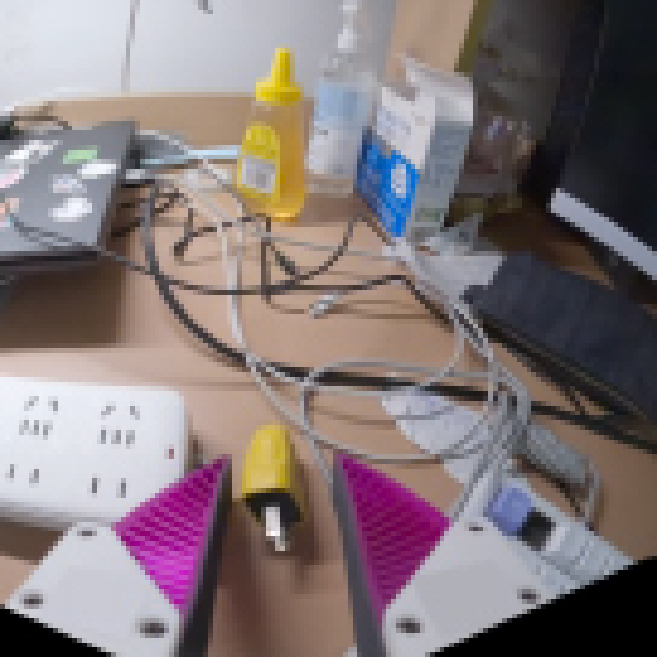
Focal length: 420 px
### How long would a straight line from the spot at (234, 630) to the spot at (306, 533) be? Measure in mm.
approx 58 mm

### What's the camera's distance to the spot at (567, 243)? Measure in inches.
Depth: 18.2 in.

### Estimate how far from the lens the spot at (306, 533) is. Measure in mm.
Looks like 181 mm.

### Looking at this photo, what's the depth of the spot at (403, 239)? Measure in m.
It's 0.337 m away.

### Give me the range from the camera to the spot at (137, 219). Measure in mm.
Estimated at 332 mm.

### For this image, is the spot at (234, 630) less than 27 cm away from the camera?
yes

